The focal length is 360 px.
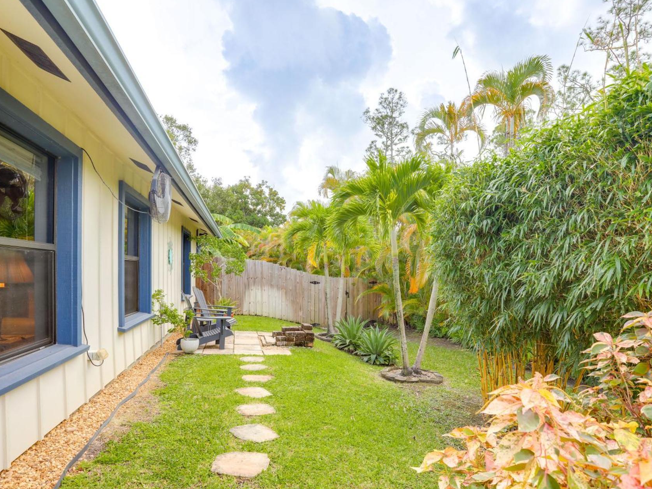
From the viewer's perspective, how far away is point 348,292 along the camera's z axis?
1179 cm

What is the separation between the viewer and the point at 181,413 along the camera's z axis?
11.0ft

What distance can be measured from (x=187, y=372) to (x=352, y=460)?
2847mm

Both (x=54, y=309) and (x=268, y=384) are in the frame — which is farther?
(x=268, y=384)

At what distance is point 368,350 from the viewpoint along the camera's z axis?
713 cm

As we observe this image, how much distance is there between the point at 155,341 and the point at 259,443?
406 centimetres

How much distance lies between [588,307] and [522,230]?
794 millimetres

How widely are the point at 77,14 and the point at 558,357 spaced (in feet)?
13.4

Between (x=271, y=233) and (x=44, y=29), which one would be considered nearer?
(x=44, y=29)

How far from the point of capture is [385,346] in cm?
709

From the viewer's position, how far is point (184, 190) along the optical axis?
4997 mm

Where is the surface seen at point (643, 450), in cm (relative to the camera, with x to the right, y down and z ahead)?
(74, 48, 85)

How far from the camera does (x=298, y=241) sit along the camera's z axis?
10.2 m

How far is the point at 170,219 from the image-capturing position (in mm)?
7074

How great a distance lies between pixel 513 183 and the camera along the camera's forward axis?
3.14 metres

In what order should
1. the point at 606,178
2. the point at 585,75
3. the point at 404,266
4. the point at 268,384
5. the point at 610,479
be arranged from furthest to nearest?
the point at 585,75 → the point at 404,266 → the point at 268,384 → the point at 606,178 → the point at 610,479

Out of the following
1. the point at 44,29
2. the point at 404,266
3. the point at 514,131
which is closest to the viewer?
the point at 44,29

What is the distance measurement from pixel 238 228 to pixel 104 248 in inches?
506

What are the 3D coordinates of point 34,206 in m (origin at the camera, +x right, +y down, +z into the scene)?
(-2.27, -0.29, 2.84)

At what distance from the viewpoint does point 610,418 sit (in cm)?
179

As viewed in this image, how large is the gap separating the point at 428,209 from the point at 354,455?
3516mm

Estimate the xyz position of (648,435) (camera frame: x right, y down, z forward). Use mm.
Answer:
(1520, 903, 1711)
